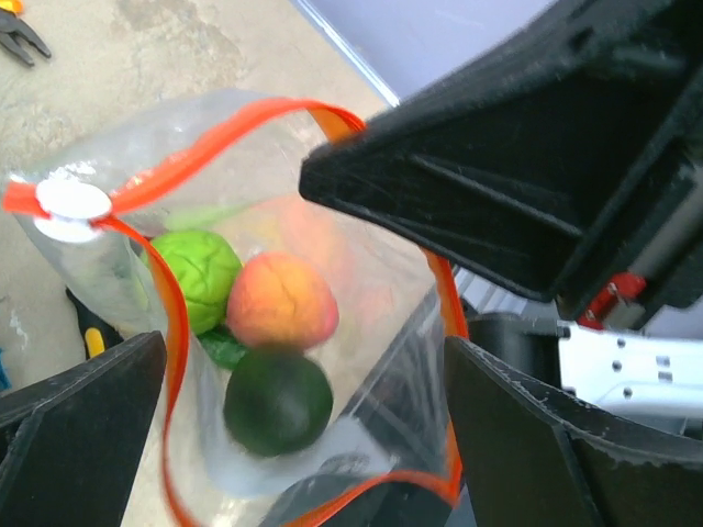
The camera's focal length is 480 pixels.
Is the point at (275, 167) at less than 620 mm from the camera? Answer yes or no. Yes
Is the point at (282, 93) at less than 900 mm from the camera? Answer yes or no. Yes
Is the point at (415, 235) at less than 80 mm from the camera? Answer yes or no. No
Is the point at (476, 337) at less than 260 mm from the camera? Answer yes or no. No
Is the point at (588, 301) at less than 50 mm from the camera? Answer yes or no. No
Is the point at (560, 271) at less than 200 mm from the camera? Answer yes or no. Yes
